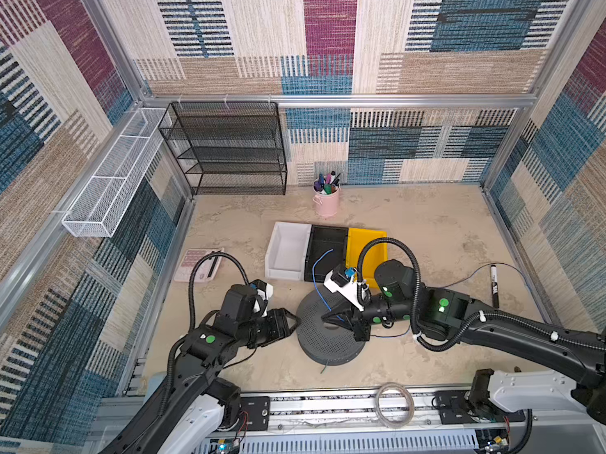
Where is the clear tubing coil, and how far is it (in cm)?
(390, 424), 71.0 cm
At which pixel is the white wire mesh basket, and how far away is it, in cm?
(98, 211), 71.2 cm
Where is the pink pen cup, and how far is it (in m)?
(328, 205), 1.104 m
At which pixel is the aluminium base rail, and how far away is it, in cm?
(408, 422), 72.4 cm
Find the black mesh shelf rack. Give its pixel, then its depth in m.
(224, 148), 1.128 m
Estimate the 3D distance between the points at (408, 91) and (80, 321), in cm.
107.5
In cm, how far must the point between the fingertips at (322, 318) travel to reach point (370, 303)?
12.2
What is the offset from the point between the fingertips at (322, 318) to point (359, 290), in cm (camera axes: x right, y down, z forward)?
7.1, -7.8, -7.5
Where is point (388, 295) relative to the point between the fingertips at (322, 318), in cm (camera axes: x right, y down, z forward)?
11.9, -7.7, -11.2
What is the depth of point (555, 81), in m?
0.913
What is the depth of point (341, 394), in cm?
78.2
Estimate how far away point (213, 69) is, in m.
0.906
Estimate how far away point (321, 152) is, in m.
1.160
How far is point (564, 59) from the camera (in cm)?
87.5
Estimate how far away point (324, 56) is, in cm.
88.8
